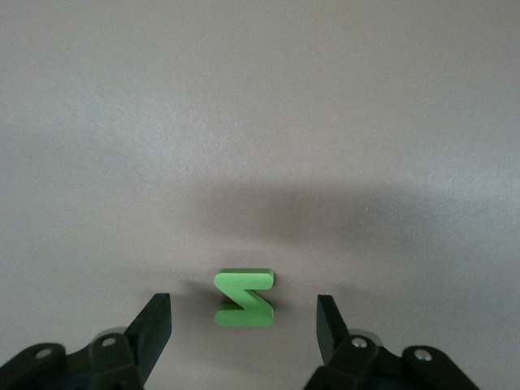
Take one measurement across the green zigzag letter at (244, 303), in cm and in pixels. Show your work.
True size ≈ 3.1 cm
Edges: (244, 269), (244, 326)
Apparent size = 326 − 269 = 57 px
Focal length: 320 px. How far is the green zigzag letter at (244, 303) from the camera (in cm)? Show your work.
Distance from the camera = focal length × true size / apparent size = 320 × 3.1 / 57 = 17.4 cm
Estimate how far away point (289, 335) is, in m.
0.179
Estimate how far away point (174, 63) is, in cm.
17.0
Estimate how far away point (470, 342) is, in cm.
17.8
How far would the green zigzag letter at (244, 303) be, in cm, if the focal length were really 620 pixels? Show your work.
Distance from the camera = focal length × true size / apparent size = 620 × 3.1 / 57 = 33.7 cm
